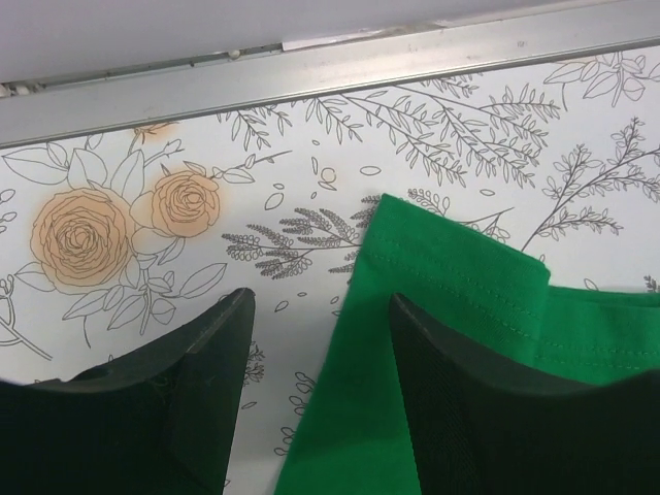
Q: From where this photo was taken, how far away is the surface at (58, 433)?
A: 47 millimetres
Q: What's the length of the vector from the surface at (482, 253) to the surface at (77, 189)?
A: 158 millimetres
Q: Between the surface at (58, 433) and the surface at (51, 286), what's the distance?
A: 128 millimetres
Q: Which of the surface at (457, 337) and the surface at (601, 298) is at the front, depth-wise?
A: The surface at (457, 337)
Q: Need depth of the surface at (77, 189) from the camera.
A: 155 millimetres
Q: What is the direct line distance between the surface at (601, 298) and the surface at (457, 337)?
A: 97 millimetres
Q: Range to the surface at (482, 253)?
A: 154 millimetres
